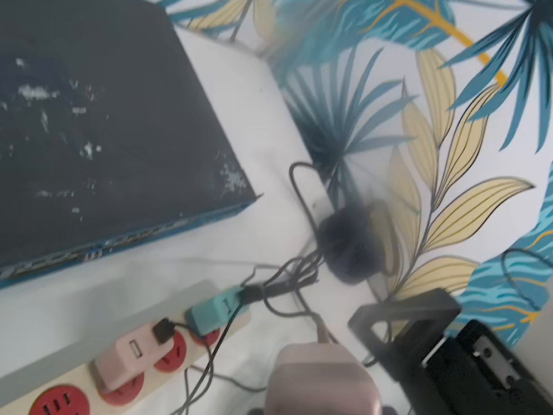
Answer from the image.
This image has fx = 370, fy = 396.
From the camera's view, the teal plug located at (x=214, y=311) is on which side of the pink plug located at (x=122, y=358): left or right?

right

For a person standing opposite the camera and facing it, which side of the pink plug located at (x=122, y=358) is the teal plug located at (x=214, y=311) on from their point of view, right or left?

left

